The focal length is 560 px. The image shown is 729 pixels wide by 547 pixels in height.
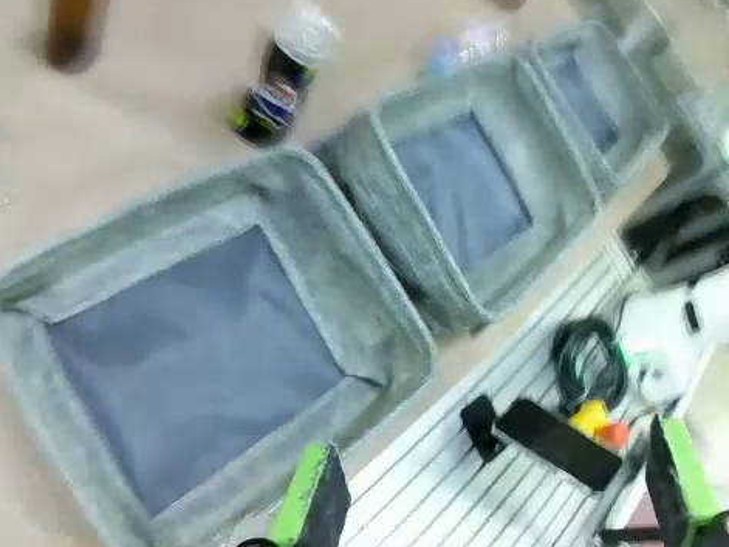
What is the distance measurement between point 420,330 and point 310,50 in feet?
0.774

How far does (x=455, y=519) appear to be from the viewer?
2.170 feet

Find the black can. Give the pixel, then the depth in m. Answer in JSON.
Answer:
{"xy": [279, 70], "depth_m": 0.425}

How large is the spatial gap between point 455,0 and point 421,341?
0.551m

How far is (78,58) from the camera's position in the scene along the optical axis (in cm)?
43.4

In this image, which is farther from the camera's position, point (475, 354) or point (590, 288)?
point (590, 288)

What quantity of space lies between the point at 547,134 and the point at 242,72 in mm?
364

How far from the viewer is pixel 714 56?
1.679 meters

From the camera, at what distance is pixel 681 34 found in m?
1.544

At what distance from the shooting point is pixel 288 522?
107mm

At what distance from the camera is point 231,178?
0.422 m

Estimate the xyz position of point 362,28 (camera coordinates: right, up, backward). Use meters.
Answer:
(-0.005, 0.295, -0.634)

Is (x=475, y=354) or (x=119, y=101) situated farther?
(x=475, y=354)

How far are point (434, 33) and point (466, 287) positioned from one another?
40.6 cm

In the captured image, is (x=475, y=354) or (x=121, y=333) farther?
(x=475, y=354)

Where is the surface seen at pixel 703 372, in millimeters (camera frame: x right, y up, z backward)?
(667, -191, -955)

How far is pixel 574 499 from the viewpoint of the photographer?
2.531 feet

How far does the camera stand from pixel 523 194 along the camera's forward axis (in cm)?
66.9
